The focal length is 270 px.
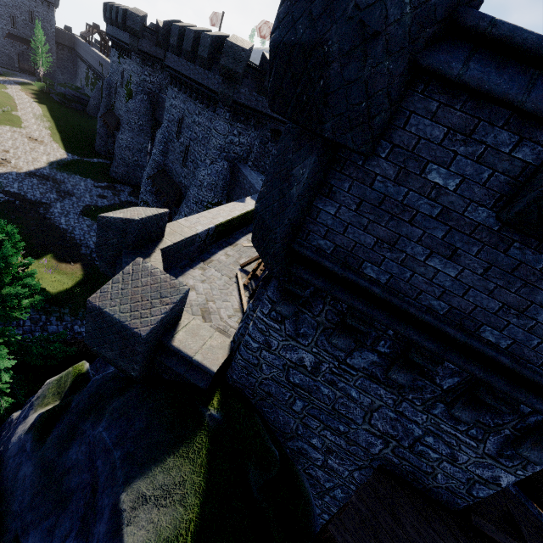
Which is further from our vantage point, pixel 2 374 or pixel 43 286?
pixel 43 286

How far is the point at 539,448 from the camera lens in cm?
376

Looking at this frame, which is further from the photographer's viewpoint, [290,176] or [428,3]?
[290,176]

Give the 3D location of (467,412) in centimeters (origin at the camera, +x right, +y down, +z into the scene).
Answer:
(281, 203, 391)

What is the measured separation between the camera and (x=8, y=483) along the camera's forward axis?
20.9ft

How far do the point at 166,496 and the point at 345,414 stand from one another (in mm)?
3296

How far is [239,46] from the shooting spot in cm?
1568

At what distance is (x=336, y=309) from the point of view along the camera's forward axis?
165 inches

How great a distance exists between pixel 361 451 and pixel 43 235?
87.1 feet

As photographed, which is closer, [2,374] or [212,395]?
[212,395]

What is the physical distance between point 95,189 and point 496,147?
36471mm

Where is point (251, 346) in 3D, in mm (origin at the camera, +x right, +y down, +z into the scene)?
(-375, 1412, 5105)

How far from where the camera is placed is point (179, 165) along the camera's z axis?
23344mm

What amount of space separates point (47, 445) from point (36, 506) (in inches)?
43.3

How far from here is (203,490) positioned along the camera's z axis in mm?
4453

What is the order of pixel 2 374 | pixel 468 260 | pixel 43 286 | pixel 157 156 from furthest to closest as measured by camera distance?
pixel 157 156, pixel 43 286, pixel 2 374, pixel 468 260

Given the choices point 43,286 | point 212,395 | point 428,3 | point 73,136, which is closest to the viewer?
point 428,3

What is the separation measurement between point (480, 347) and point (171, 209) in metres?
22.9

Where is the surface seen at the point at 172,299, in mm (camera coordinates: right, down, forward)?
(-1978, 552, 5434)

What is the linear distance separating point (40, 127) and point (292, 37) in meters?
51.0

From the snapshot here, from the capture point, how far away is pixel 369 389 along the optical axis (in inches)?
179

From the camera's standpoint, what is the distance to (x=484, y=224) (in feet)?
8.91

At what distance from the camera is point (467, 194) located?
8.77 feet
